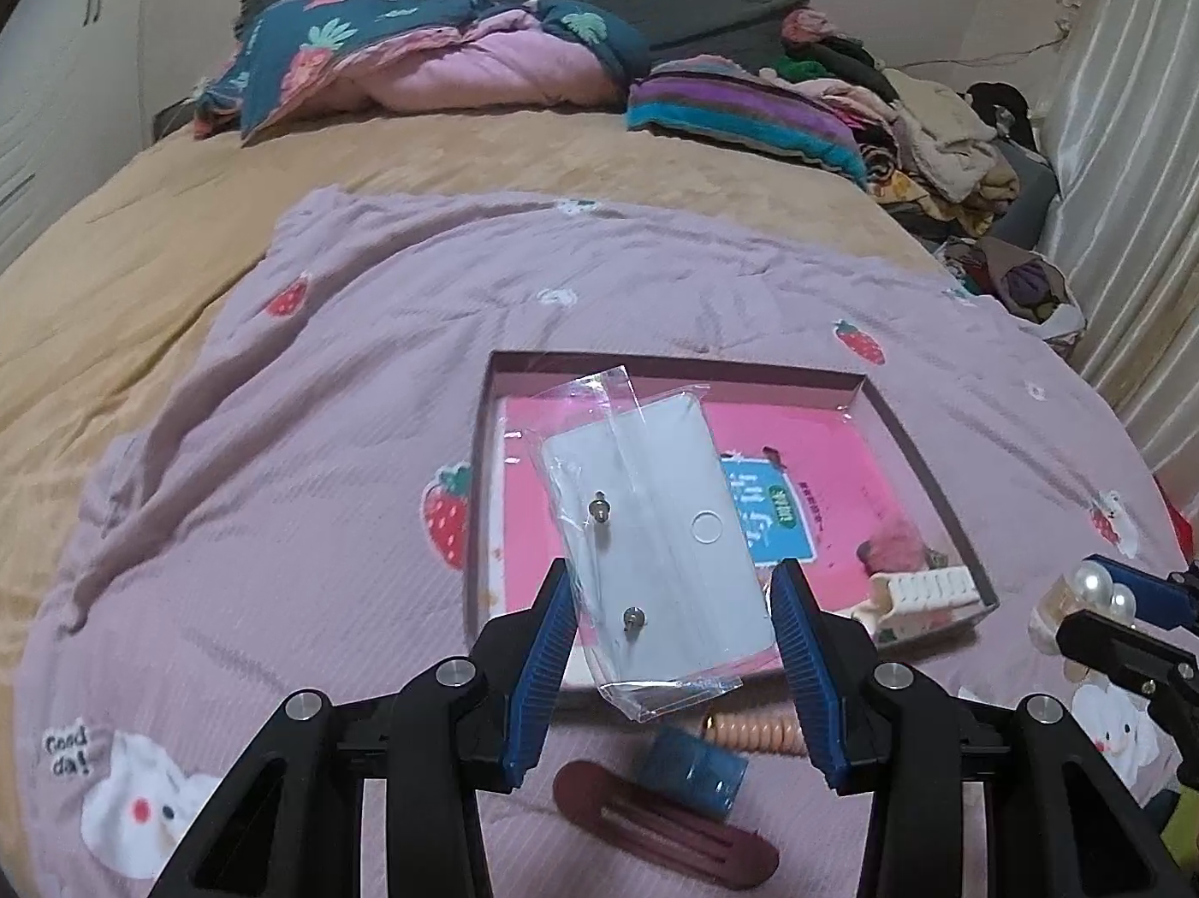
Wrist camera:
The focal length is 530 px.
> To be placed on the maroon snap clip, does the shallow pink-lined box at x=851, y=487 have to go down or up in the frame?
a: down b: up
a
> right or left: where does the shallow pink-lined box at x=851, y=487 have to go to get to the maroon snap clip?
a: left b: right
a
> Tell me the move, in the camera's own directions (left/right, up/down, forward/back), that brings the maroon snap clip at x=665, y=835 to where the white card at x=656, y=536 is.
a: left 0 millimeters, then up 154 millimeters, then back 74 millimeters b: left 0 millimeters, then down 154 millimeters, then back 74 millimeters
a
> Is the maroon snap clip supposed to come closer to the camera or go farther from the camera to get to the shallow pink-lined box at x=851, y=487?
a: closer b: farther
b
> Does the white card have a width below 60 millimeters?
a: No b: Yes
b
